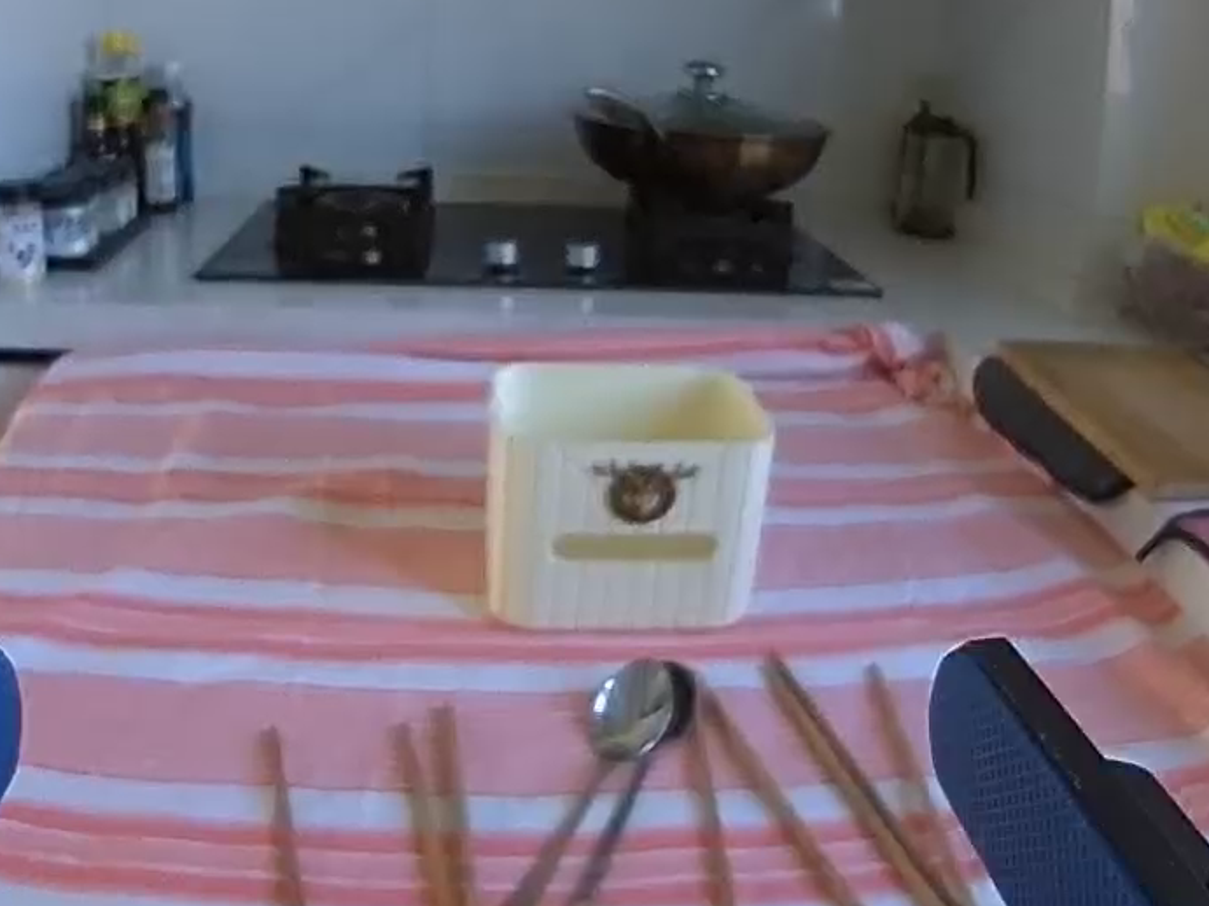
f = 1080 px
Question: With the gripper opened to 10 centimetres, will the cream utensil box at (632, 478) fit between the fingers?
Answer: nope

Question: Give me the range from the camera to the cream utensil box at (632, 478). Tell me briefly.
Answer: The z-distance from the camera to the cream utensil box at (632, 478) is 59.7 centimetres.

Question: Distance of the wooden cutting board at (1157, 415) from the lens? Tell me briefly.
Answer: The camera is separated from the wooden cutting board at (1157, 415) by 75.5 centimetres.

